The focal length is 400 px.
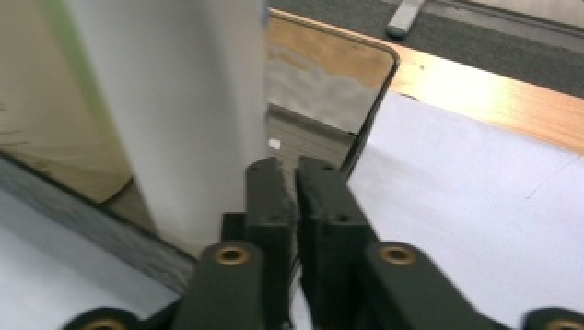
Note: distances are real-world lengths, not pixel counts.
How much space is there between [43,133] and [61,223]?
75 mm

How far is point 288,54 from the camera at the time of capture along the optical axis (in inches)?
10.10

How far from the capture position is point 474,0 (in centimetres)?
149.4

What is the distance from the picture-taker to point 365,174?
0.875 ft

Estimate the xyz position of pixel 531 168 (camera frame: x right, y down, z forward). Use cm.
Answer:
(15.6, 0.2, 27.8)

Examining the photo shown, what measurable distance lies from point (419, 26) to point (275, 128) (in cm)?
127.3

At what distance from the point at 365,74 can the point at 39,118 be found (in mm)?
176

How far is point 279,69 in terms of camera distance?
0.269 meters

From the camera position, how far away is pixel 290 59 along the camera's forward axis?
259 millimetres

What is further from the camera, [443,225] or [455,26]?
[455,26]

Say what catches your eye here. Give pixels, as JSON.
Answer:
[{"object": "white bottle", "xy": [168, 65]}]

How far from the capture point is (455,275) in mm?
232

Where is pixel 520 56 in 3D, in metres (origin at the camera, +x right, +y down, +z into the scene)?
(0.715, -0.343, 1.332)

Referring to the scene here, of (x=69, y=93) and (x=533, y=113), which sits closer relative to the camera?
(x=69, y=93)

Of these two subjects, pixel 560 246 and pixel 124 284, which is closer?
pixel 124 284

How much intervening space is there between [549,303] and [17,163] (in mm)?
276

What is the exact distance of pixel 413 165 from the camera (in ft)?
0.897

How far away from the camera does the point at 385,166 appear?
27.1cm
